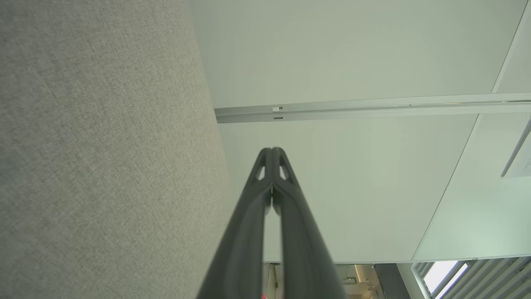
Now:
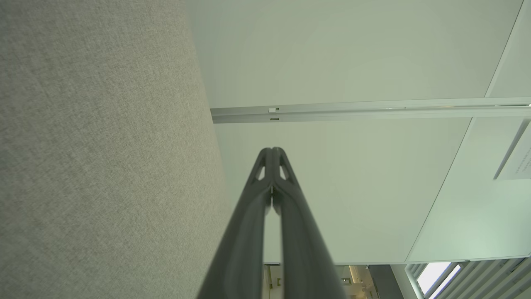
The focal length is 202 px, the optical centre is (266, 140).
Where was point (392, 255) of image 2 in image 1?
[397, 254]
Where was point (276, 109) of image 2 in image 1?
[279, 108]
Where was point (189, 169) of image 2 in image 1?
[194, 168]
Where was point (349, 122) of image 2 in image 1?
[353, 120]
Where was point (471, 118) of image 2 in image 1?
[478, 114]
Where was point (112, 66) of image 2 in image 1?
[117, 67]
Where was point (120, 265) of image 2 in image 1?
[127, 264]
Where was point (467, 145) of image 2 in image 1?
[474, 142]
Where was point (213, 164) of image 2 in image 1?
[218, 164]
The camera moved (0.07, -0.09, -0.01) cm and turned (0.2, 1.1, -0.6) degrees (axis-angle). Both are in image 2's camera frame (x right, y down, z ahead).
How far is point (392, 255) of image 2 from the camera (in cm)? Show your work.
Match in image 1: (397, 254)
Lens distortion: small
Without the rotation = (397, 254) rotated by (-0.2, -1.1, 0.6) degrees = (391, 255)
Parallax in x = 391 - 392 = -1 px, too small to triangulate
Depth ≈ 112.2 cm
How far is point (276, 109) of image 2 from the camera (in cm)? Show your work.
Match in image 1: (279, 108)
Lens distortion: small
Without the rotation = (279, 108) rotated by (-0.2, -1.1, 0.6) degrees = (275, 109)
Parallax in x = 275 - 276 = -1 px, too small to triangulate
Depth ≈ 73.9 cm
